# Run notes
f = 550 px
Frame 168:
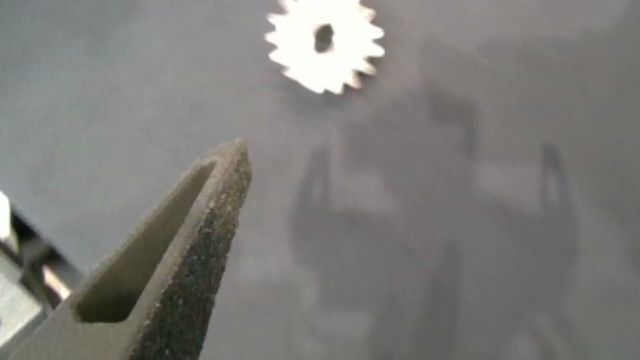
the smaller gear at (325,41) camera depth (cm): 23
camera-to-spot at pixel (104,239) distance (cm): 28
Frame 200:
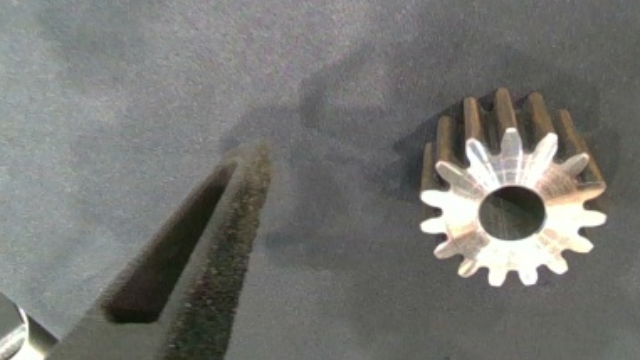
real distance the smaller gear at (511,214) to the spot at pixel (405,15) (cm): 5
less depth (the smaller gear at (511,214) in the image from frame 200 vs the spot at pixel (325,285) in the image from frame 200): smaller gear at (511,214) in the image from frame 200
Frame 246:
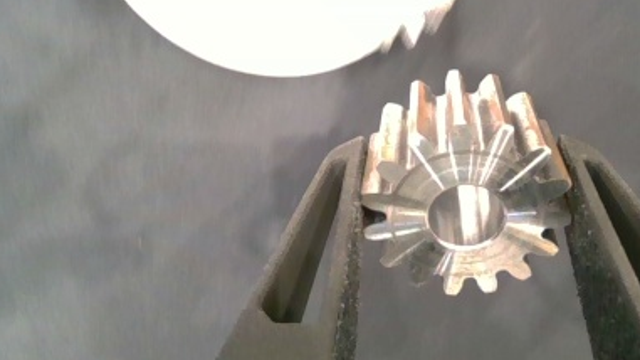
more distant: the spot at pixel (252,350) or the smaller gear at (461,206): smaller gear at (461,206)
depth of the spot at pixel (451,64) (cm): 20
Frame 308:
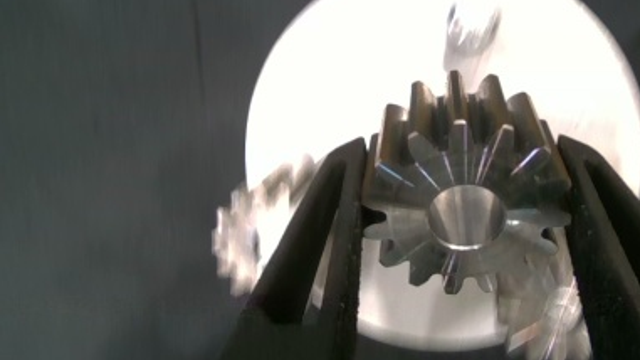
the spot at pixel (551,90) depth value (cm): 17
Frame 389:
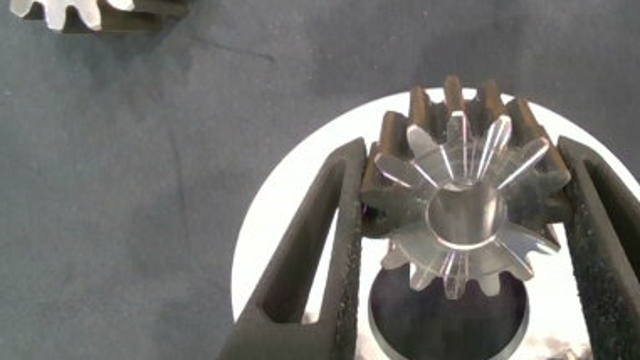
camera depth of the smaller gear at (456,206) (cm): 10
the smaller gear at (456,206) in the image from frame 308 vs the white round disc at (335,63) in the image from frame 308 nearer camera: smaller gear
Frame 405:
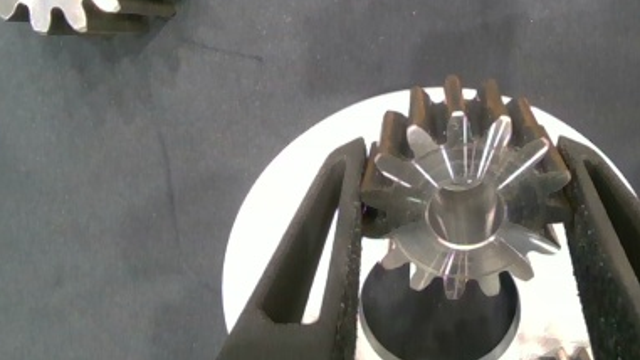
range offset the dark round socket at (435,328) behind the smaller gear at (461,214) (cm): 7
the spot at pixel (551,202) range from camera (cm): 10
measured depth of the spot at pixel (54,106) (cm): 18
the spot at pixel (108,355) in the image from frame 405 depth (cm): 21
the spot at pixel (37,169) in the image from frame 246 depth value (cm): 24
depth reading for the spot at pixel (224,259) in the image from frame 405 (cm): 19
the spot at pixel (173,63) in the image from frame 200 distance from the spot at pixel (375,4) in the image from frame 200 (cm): 5
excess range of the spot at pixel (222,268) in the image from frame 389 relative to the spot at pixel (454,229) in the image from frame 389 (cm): 8
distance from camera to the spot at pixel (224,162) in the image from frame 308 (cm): 21
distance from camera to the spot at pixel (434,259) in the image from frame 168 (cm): 25
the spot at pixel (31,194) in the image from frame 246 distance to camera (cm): 24
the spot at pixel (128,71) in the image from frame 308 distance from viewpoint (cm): 21
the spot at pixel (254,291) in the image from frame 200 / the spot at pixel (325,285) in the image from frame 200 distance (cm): 2
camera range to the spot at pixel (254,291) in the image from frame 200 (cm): 18
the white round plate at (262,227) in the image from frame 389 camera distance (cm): 18
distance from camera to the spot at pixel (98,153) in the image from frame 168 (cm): 28
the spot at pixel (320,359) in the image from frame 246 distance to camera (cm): 7
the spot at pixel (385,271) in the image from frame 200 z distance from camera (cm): 17
